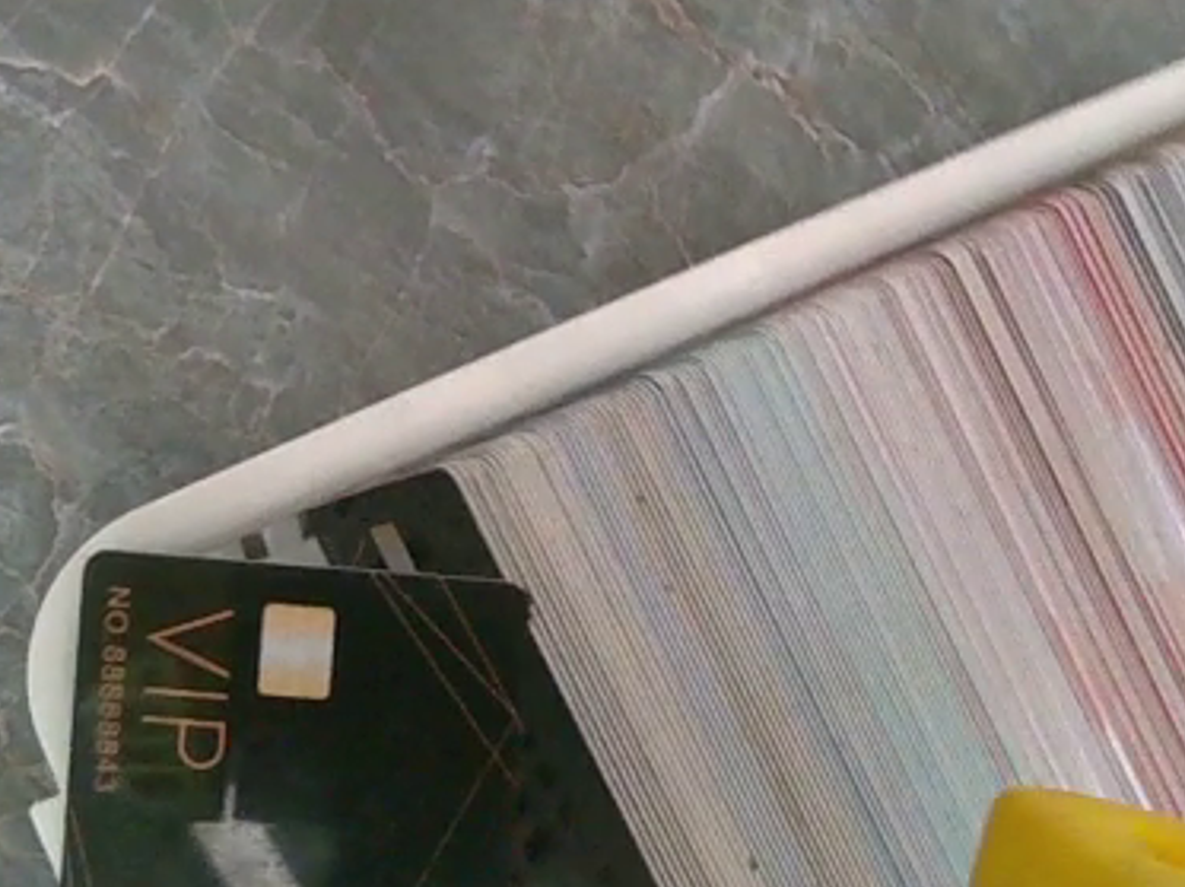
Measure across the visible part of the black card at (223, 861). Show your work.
True size ≈ 5.3 cm
Opposite edges: (64, 850), (507, 881)
Size in the image = sqrt((507 - 64)^2 + (881 - 850)^2) = 444 px
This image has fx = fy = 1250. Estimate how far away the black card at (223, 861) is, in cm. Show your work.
Depth = focal length * true size / size in the image = 1250 * 5.3 / 444 = 14.9 cm
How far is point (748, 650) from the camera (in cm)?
15.3
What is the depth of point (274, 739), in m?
0.146
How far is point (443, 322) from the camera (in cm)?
20.7
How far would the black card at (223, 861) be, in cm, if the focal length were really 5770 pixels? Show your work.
Depth = focal length * true size / size in the image = 5770 * 5.3 / 444 = 68.9 cm
